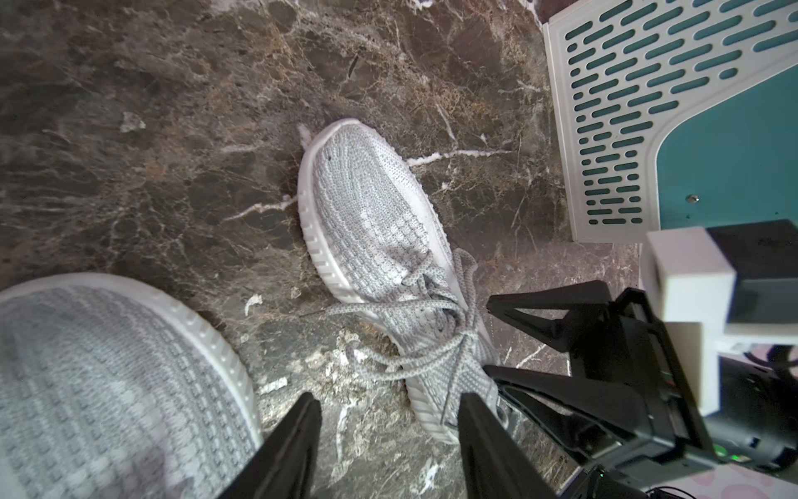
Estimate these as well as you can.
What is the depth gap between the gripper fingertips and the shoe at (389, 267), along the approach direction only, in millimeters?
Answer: 84mm
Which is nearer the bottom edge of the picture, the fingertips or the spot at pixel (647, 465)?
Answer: the spot at pixel (647, 465)
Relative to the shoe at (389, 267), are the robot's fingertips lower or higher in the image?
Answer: lower
